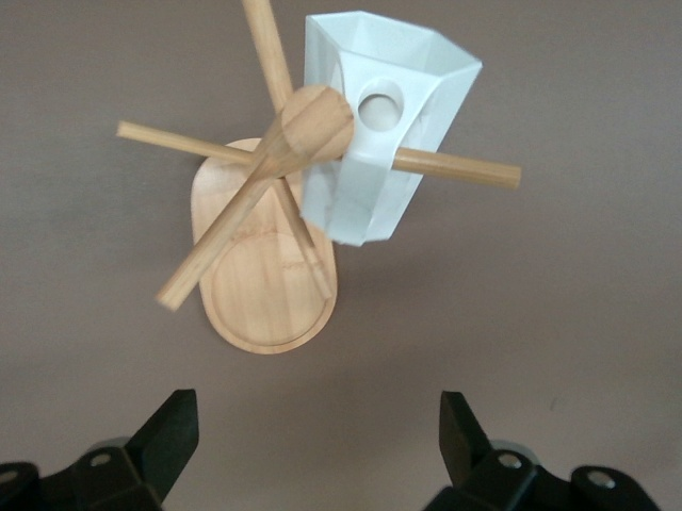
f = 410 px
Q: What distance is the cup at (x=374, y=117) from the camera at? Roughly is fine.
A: ~159 mm
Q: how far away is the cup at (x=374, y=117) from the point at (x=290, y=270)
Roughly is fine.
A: ~288 mm
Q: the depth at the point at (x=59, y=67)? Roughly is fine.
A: ~357 mm
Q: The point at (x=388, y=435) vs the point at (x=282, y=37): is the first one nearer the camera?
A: no
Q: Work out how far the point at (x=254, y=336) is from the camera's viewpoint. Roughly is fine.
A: ~432 mm
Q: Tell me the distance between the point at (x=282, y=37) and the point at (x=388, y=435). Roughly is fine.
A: ~460 mm
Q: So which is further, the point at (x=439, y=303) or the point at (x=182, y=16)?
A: the point at (x=439, y=303)
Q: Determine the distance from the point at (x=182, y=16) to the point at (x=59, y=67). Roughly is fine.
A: ~117 mm
